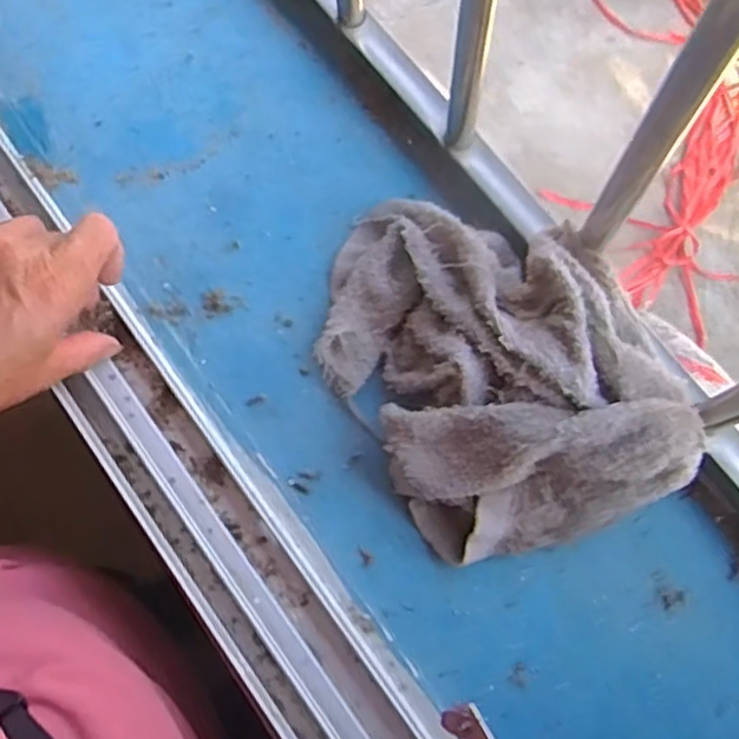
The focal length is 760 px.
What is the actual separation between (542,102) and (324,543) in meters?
1.438

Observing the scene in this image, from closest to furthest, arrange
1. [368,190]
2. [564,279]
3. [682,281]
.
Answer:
[564,279]
[368,190]
[682,281]

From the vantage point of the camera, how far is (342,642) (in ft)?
1.277

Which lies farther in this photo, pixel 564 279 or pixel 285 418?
pixel 285 418

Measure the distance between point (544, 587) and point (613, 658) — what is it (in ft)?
0.162

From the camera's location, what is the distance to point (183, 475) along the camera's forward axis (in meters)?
0.407

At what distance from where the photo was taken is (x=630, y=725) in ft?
1.271

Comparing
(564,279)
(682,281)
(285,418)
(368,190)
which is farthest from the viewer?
(682,281)

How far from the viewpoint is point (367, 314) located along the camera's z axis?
0.429 metres

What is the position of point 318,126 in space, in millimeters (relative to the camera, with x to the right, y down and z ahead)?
(-33, -154, 482)

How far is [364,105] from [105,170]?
16.6 centimetres

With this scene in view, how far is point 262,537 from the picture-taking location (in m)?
0.401

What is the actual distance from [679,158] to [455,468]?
1359 millimetres

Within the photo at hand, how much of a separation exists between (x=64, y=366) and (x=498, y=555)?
0.791 feet

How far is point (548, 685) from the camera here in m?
0.391

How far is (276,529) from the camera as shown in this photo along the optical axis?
15.94 inches

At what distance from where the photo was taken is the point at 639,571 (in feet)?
1.342

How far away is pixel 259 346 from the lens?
43.8cm

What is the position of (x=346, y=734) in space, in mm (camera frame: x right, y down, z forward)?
(-11, 177, 368)

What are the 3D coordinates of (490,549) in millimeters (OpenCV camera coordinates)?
(63, 94, 395)

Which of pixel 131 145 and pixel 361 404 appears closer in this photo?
pixel 361 404

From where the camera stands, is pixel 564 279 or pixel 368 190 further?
pixel 368 190

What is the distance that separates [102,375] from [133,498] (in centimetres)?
7.1
